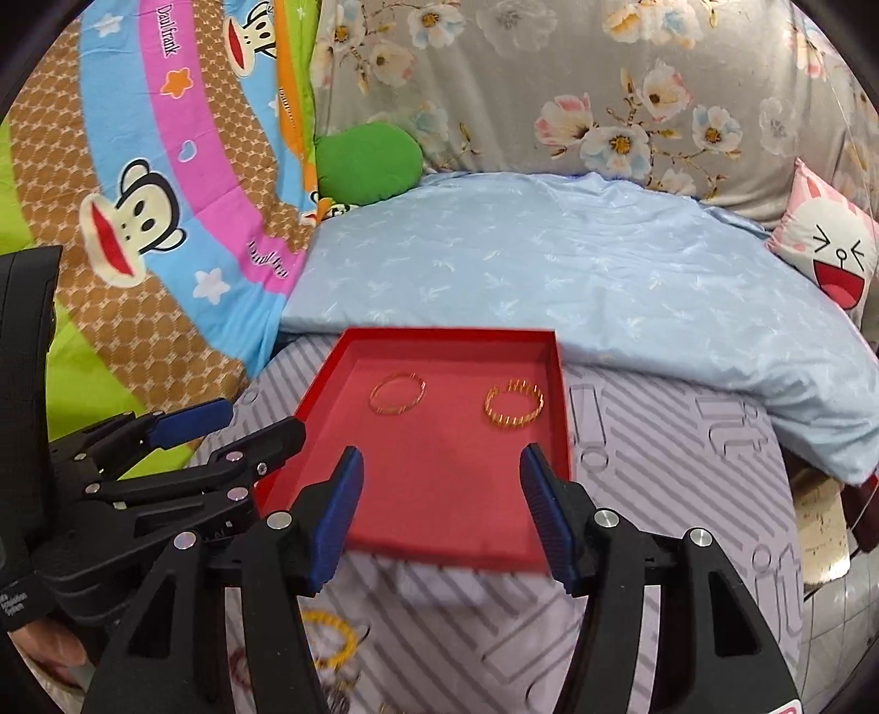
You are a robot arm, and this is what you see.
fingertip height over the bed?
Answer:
~148 mm
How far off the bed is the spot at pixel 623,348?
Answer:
~31 mm
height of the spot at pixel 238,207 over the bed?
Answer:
~193 mm
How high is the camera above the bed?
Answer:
~261 mm
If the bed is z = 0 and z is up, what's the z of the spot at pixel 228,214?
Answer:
~191 mm
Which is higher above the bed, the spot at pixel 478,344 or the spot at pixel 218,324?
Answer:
The spot at pixel 218,324
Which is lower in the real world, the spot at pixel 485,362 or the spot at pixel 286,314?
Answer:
The spot at pixel 485,362
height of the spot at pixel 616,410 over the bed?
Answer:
~0 mm
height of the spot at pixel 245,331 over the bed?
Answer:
~35 mm
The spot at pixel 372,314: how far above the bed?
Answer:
~38 mm
